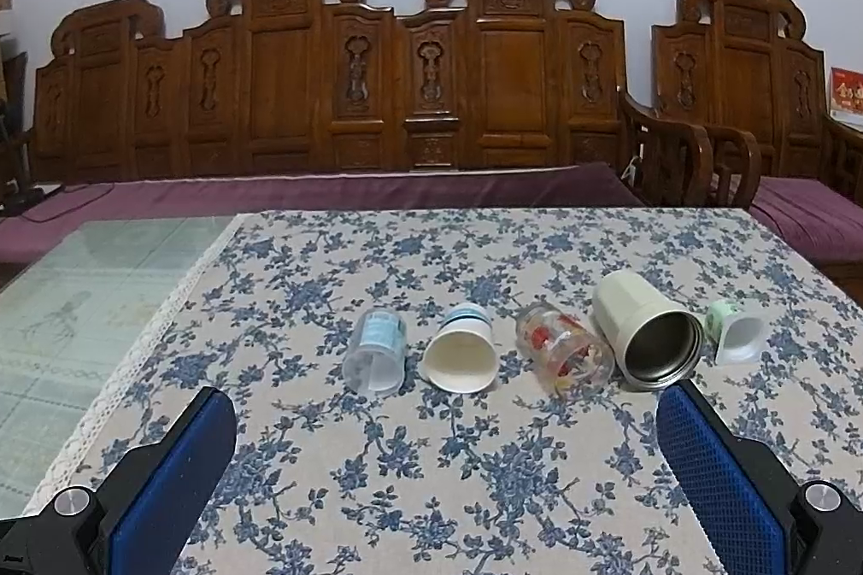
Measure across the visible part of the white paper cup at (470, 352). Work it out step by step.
Physical span ~ 6.7 cm
Endpoints: (435, 334), (498, 366)
Span in pixels = sqrt((498 - 435)**2 + (366 - 334)**2) = 71 px
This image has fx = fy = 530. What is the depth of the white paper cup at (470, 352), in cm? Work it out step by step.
Distance = focal length * physical span / span in pixels = 530 * 6.7 / 71 = 50.0 cm
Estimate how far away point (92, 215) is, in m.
1.244
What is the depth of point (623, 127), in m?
1.492
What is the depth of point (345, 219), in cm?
90.3
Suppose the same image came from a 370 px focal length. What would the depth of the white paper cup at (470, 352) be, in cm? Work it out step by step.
Distance = focal length * physical span / span in pixels = 370 * 6.7 / 71 = 34.9 cm
